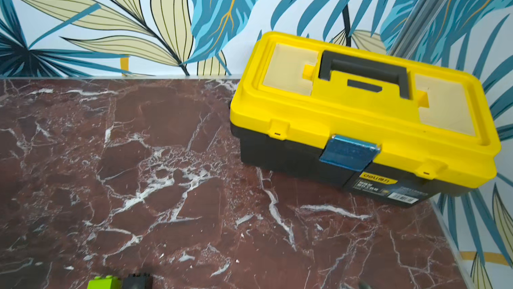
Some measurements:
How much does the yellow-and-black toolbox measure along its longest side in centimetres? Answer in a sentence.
The estimate for the length of the yellow-and-black toolbox is 34.5 centimetres.
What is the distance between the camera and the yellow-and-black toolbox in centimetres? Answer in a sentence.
In this image, the depth of the yellow-and-black toolbox is roughly 29.6 centimetres.
